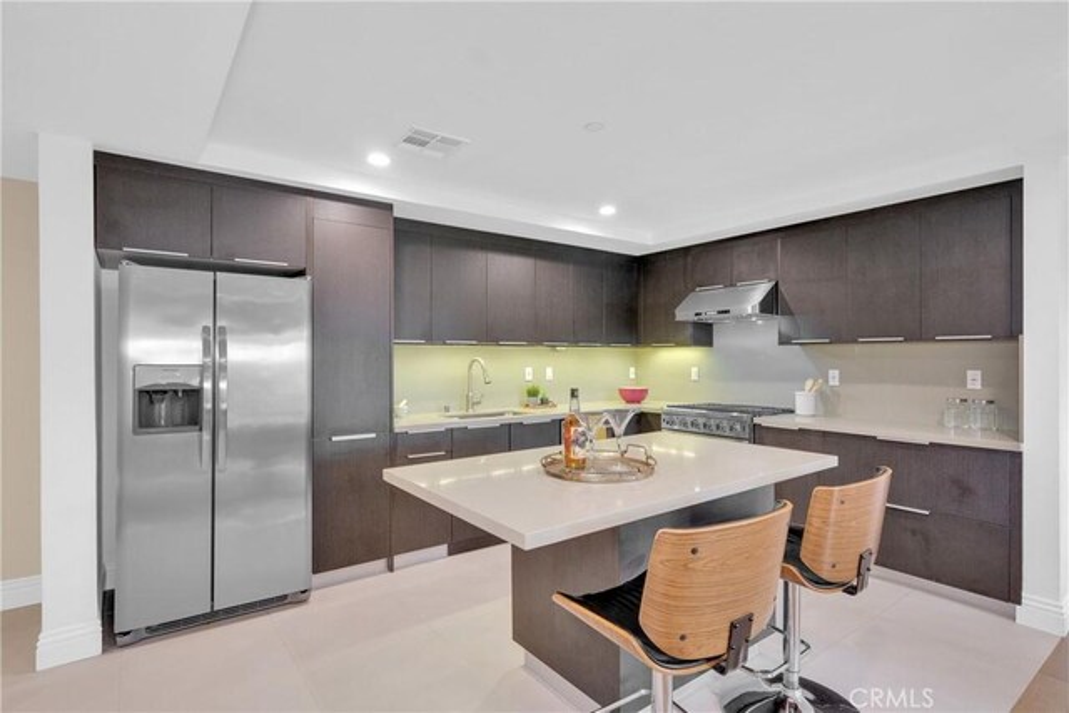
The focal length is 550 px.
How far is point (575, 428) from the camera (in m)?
2.092
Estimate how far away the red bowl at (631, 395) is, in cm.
530.1
